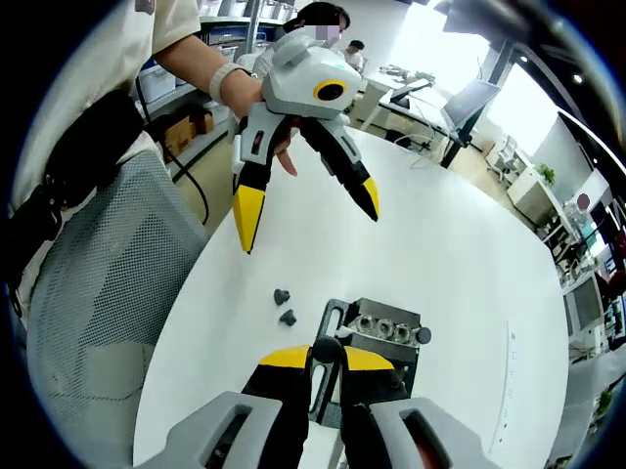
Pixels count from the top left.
the monitor at <469, 103> camera range (mm) = 428
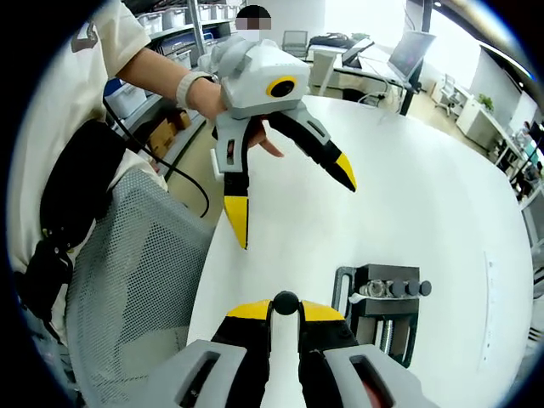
the dark rubber stopper at <285, 302> camera range (mm) = 118
